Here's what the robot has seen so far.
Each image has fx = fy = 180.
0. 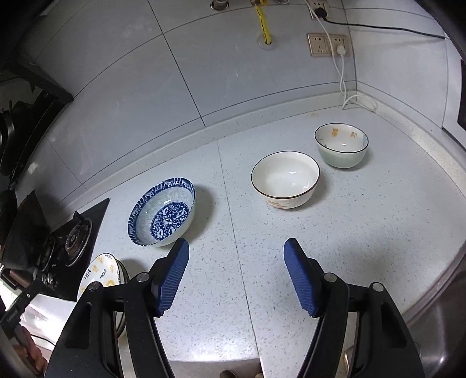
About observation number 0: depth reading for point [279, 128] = 47.2 centimeters
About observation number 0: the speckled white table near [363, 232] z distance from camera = 21.2 centimeters
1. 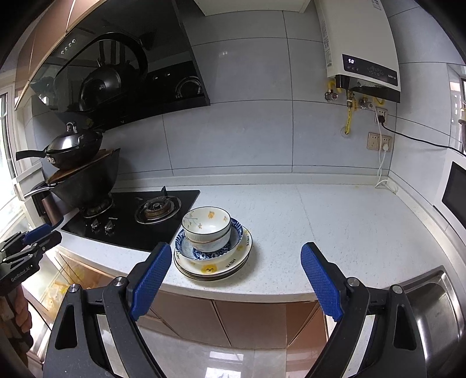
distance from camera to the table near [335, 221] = 52.7 centimeters
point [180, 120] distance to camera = 71.4 centimeters
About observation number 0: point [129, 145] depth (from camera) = 49.6 centimeters
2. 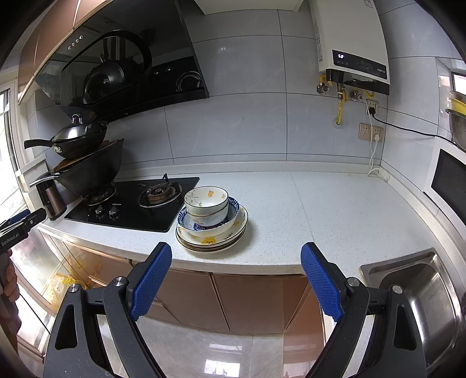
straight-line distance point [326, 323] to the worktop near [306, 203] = 41.2 centimeters
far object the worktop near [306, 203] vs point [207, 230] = the worktop near [306, 203]
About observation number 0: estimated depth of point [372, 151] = 30.8 centimeters
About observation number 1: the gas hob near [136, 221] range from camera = 60.6 centimeters
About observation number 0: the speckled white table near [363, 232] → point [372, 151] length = 21.9 centimeters
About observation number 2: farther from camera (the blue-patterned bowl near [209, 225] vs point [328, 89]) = point [328, 89]
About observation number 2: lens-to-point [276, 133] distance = 76.2 centimeters
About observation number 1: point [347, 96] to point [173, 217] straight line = 83.7 centimeters
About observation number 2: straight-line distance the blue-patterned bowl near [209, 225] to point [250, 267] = 14.0 centimeters
